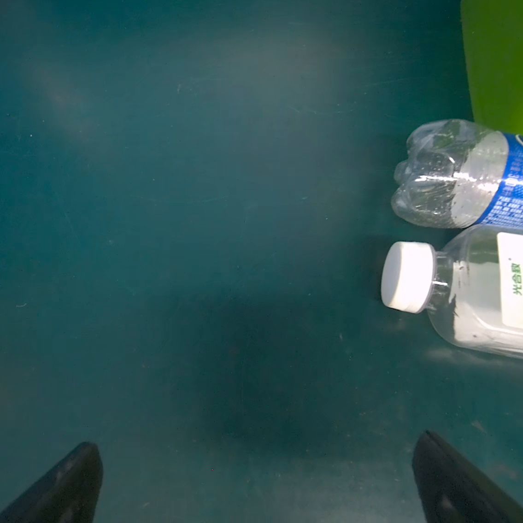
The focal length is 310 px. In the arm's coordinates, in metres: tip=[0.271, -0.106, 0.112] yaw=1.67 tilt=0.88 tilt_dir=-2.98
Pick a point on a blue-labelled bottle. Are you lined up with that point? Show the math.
Blue-labelled bottle: at (474, 174)
Spot straight below the gripper: (260, 432)
Gap right in the image ≈ 0.127 m
Gap up in the image ≈ 0.126 m
Image right, in the arm's axes = (cos(yaw), sin(yaw)) = (cos(1.67), sin(1.67)) = (-0.099, 0.995)
Image up, in the arm's axes = (-sin(yaw), cos(yaw)) = (-0.995, -0.099)
Move = gap right × image right + gap up × image up = 0.127 × (-0.099, 0.995) + 0.126 × (-0.995, -0.099) = (-0.138, 0.114) m
Goal = tip + move = (0.271, -0.106) + (-0.138, 0.114) = (0.133, 0.008) m
Distance to move = √((-0.138)² + 0.114²) = 0.179 m
Lined up (within 0.02 m)? 0.179 ≥ 0.02, so no
